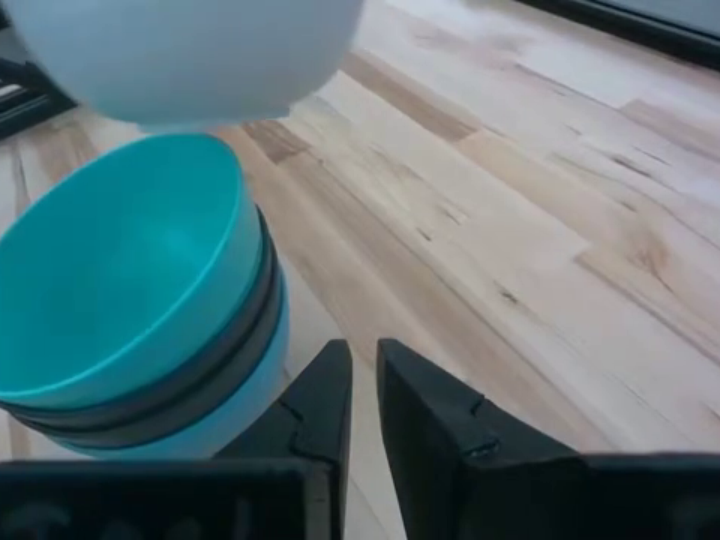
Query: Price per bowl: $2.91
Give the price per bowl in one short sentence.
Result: The price per bowl is $2.91.
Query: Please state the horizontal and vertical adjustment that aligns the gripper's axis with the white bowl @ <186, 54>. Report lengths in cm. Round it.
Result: Left by 5cm; up by 7cm.
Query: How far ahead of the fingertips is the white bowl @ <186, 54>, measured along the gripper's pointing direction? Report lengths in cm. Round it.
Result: 8cm.
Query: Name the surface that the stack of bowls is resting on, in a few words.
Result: a wooden surface
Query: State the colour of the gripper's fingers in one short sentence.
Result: The gripper's fingers are black.
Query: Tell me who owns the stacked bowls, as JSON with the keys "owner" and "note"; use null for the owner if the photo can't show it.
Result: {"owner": null, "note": "The photo can't show who owns the bowls."}
